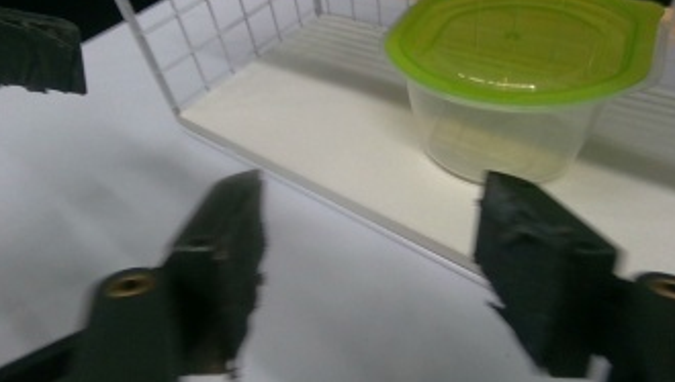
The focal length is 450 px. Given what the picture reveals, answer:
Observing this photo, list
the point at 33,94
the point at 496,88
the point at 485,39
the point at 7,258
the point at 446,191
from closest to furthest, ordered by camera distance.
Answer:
the point at 496,88 → the point at 485,39 → the point at 446,191 → the point at 7,258 → the point at 33,94

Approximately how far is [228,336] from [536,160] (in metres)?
0.163

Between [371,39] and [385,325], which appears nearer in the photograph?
[385,325]

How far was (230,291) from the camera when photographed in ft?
0.247

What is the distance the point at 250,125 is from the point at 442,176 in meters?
0.123

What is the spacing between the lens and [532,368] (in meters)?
0.168

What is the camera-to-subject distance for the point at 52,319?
0.690 feet

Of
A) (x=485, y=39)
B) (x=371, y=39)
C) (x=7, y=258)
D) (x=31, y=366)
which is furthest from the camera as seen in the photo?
(x=371, y=39)

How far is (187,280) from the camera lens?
73 mm

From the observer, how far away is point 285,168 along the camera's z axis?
0.245 metres

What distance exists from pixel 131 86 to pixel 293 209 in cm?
20.8

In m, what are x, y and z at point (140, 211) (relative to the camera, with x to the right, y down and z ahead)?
(-0.115, 0.012, 0.255)

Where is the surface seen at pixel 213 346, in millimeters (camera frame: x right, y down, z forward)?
(-22, 27, 77)

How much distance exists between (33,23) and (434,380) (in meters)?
0.187

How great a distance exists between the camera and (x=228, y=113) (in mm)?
287

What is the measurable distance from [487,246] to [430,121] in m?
0.117

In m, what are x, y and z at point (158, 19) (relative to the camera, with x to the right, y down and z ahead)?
(-0.183, -0.176, 0.446)

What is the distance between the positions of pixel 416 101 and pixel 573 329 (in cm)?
14.5

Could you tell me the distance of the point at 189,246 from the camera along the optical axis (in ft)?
0.235

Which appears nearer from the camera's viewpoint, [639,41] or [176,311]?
[176,311]

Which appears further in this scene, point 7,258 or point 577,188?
point 7,258

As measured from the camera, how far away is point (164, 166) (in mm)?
281

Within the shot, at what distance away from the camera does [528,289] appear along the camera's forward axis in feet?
0.260
